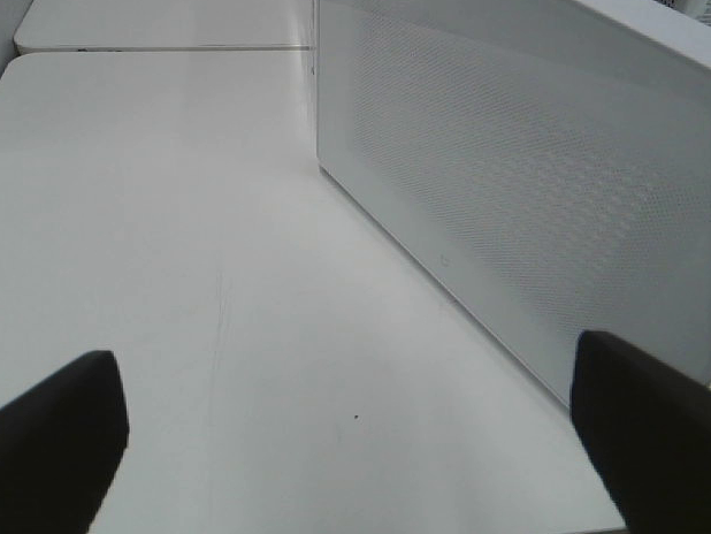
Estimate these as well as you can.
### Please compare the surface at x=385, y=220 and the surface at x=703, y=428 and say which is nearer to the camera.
The surface at x=703, y=428

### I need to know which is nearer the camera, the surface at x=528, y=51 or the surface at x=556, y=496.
The surface at x=528, y=51

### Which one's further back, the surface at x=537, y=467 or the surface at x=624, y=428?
The surface at x=537, y=467

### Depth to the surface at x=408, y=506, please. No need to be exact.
357 millimetres

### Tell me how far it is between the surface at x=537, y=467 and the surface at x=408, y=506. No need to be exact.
89 millimetres

